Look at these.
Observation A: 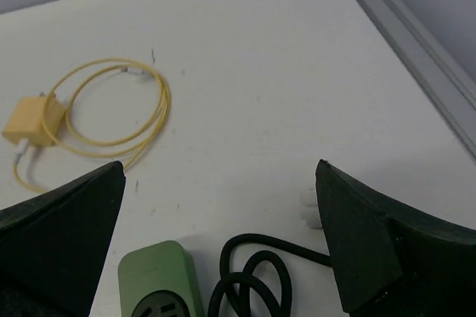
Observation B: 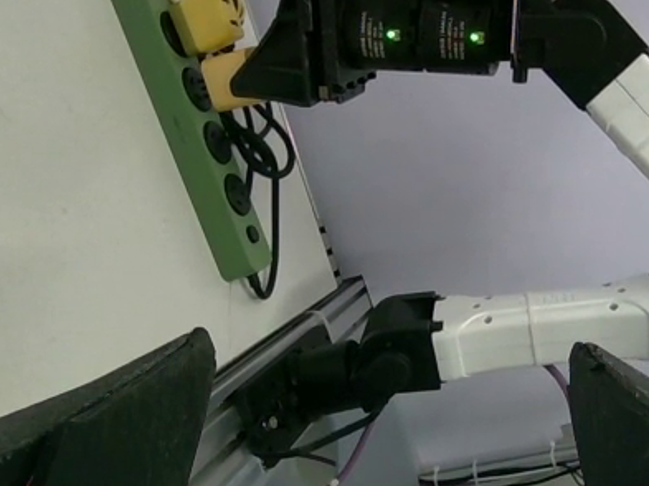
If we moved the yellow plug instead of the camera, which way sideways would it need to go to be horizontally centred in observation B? right
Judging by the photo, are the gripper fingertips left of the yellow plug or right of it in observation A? right
